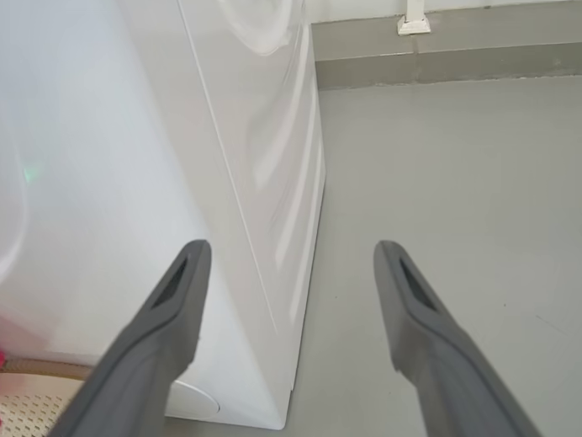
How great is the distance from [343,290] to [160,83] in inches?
17.66

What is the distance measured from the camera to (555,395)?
43.9cm

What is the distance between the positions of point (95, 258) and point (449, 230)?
52.7cm

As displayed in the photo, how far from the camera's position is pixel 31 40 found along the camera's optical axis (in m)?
0.157

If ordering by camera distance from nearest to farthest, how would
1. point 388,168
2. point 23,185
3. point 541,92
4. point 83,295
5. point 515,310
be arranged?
point 23,185 → point 83,295 → point 515,310 → point 388,168 → point 541,92

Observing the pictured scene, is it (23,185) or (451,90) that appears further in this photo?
(451,90)

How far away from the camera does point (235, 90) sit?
0.879ft

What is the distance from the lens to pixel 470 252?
599 millimetres

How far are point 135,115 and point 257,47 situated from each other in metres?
0.175

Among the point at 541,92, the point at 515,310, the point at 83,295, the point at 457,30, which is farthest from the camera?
the point at 457,30

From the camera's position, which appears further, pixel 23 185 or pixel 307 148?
pixel 307 148

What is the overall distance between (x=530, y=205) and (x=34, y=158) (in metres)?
0.676

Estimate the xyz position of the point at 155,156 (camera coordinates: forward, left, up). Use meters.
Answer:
(0.189, 0.063, 0.029)

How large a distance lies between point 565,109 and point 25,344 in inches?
38.73

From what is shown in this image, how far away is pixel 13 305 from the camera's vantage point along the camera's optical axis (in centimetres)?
31.1

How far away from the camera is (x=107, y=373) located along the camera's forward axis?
0.227 feet

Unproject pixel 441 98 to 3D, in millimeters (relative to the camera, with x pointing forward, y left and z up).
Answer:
(931, -335, 267)

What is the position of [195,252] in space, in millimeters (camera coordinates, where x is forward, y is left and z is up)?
(102, 24, -8)

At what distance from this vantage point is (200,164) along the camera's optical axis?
21.9cm

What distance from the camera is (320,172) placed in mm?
697

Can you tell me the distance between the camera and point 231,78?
0.261 m

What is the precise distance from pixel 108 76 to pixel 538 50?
3.317 ft

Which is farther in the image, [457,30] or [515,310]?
[457,30]
